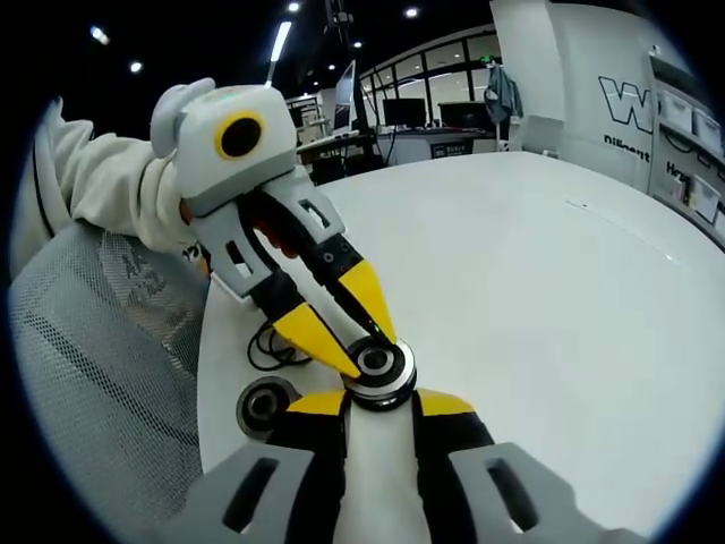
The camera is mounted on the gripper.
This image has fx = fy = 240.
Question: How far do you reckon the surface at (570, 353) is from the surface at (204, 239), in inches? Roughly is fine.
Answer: About 9 inches apart.

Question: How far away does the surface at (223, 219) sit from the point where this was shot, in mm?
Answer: I'd say 116 millimetres.

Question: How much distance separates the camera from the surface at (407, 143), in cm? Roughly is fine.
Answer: 192 centimetres or so.

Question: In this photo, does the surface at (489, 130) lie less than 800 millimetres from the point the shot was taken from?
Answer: Nope.

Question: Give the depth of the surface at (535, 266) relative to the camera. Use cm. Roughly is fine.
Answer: Roughly 19 centimetres from the viewpoint.

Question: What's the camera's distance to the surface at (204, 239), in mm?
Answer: The camera is 110 millimetres from the surface at (204, 239).

